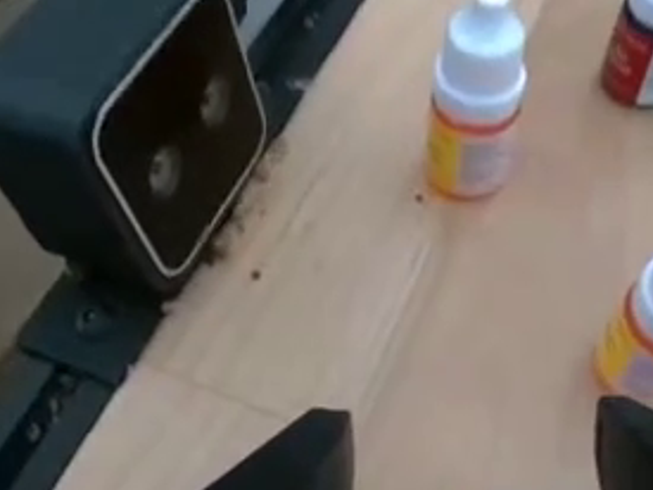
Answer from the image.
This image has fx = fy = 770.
Which sits further from the lens, the point at <442, 189> or the point at <575, 367>?

the point at <442, 189>

distance camera the point at <250, 319>

~6.2 inches

the camera and the point at <119, 424> more than 10 inches apart? Yes or no?

no

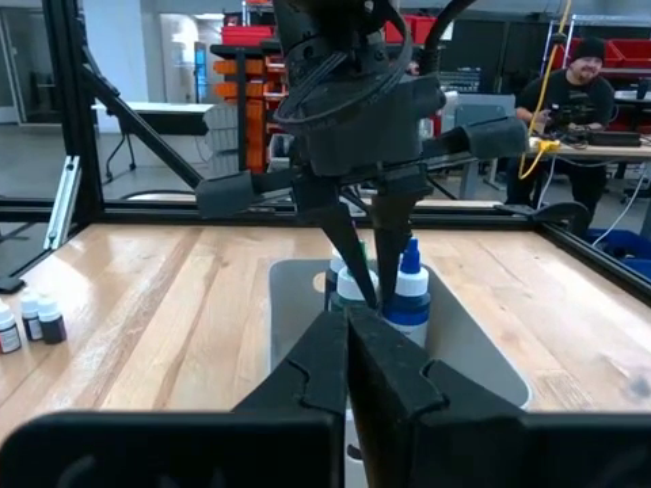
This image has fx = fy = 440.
Which sits further from the lens, the point at <134, 255> or the point at <358, 389>?

the point at <134, 255>

distance camera the point at <231, 98>

~98.0 inches

the camera and the point at <360, 410> more than 7.3 inches apart? Yes or no?

no

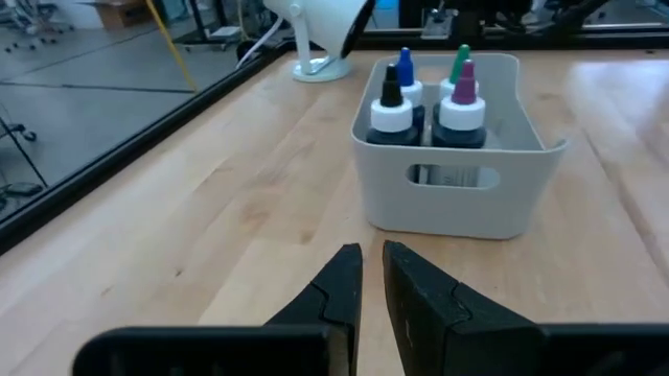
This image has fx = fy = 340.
Which sits further from the lens, the point at <7, 251> or the point at <385, 137>?

the point at <7, 251>

distance camera the point at <550, 60>

~22.5 inches

the camera and the point at <486, 43> more than 50 inches apart? Yes or no?

no

